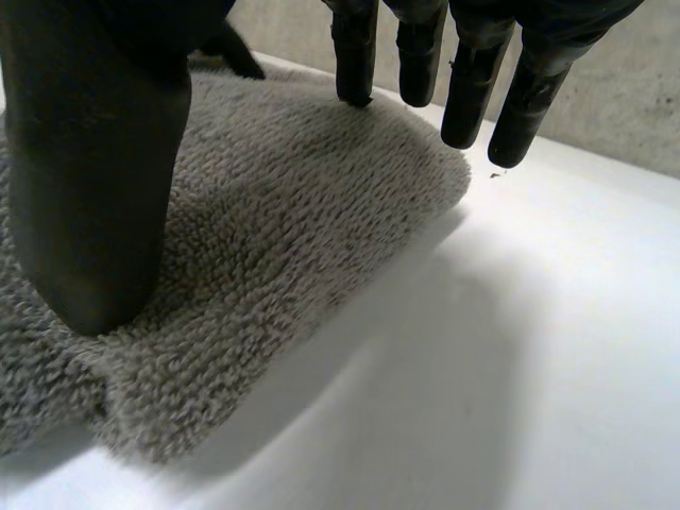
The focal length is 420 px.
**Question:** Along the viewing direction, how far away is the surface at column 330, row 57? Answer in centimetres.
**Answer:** 73.5

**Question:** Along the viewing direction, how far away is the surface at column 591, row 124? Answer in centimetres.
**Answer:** 52.7

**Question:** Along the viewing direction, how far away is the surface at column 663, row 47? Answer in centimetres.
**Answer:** 46.3

